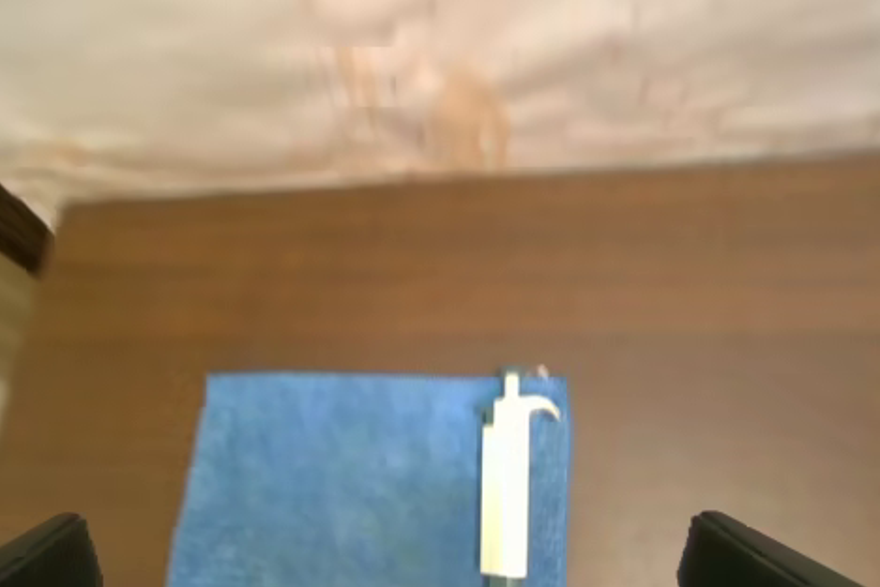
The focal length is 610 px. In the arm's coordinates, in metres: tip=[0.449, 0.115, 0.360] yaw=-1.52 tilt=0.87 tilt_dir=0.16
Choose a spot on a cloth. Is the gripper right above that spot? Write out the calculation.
Cloth: pixel (331, 512)
Going straight down, the gripper lands at: (468, 577)
Offset right in the picture: about -0.101 m
Offset up in the picture: about 0.041 m
Picture right, in the arm's axes = (cos(yaw), sin(yaw)) = (cos(-1.52), sin(-1.52)) = (0.051, -0.999)
Picture up, in the arm's axes = (-sin(yaw), cos(yaw)) = (0.999, 0.051)
Move = offset right * picture right + offset up * picture up = -0.101 * (0.051, -0.999) + 0.041 * (0.999, 0.051) = (0.036, 0.103) m
New position = tip + move = (0.449, 0.115) + (0.036, 0.103) = (0.485, 0.218) m
Distance to move = sqrt(0.036^2 + 0.103^2) = 0.109 m
Lined up (within 0.02 m)? 0.109 >= 0.02, so no
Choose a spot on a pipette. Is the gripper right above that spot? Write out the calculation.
Pipette: pixel (505, 492)
Going straight down, the gripper lands at: (468, 577)
Offset right in the picture: about 0.027 m
Offset up in the picture: about 0.056 m
Picture right, in the arm's axes = (cos(yaw), sin(yaw)) = (cos(-1.52), sin(-1.52)) = (0.051, -0.999)
Picture up, in the arm's axes = (-sin(yaw), cos(yaw)) = (0.999, 0.051)
Move = offset right * picture right + offset up * picture up = 0.027 * (0.051, -0.999) + 0.056 * (0.999, 0.051) = (0.057, -0.024) m
New position = tip + move = (0.449, 0.115) + (0.057, -0.024) = (0.506, 0.091) m
Distance to move = sqrt(0.057^2 + (-0.024)^2) = 0.062 m
Lined up (within 0.02 m)? 0.062 >= 0.02, so no
